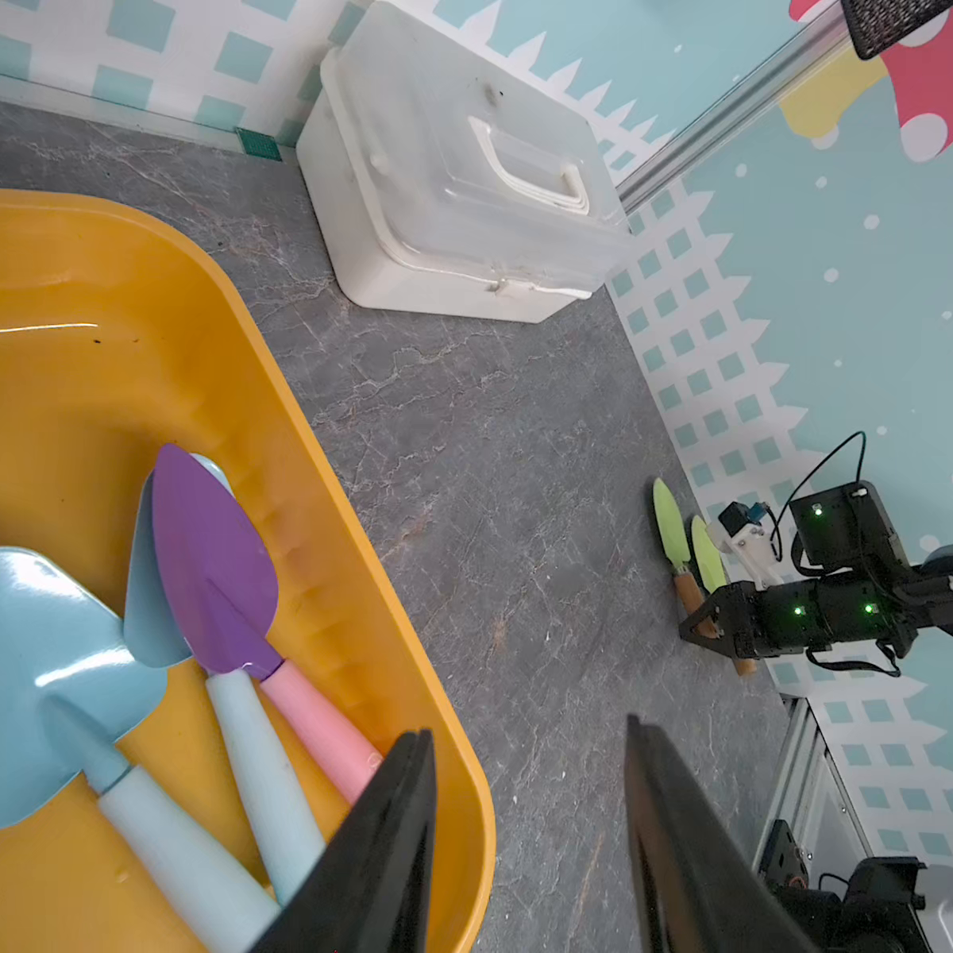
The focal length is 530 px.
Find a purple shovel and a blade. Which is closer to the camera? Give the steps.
Purple shovel: at (210, 553), depth ≈ 26.1 cm
Blade: at (666, 511), depth ≈ 65.9 cm
Compare the depths: 26.1 < 65.9
Closer to the camera: purple shovel
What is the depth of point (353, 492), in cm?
35.6
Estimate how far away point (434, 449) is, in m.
0.419
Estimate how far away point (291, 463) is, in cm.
27.2
